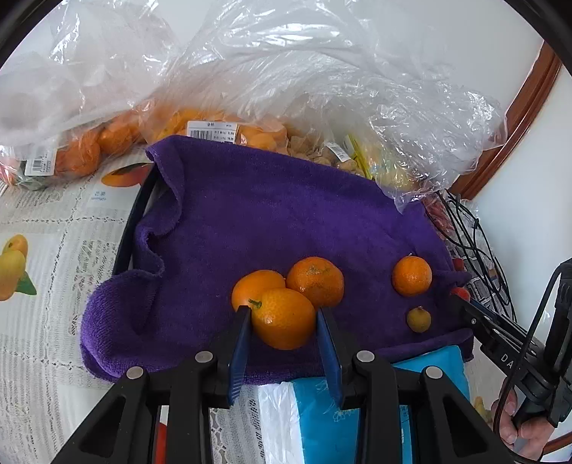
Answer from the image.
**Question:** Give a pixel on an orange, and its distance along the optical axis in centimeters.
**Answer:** (x=284, y=320), 10.2cm

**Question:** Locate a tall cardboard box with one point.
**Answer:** Not visible.

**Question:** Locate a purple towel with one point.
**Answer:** (x=272, y=217)

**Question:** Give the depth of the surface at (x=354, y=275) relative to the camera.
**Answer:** 21.2cm.

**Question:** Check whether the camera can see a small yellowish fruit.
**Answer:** Yes.

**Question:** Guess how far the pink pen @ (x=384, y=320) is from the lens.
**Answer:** No pink pen visible.

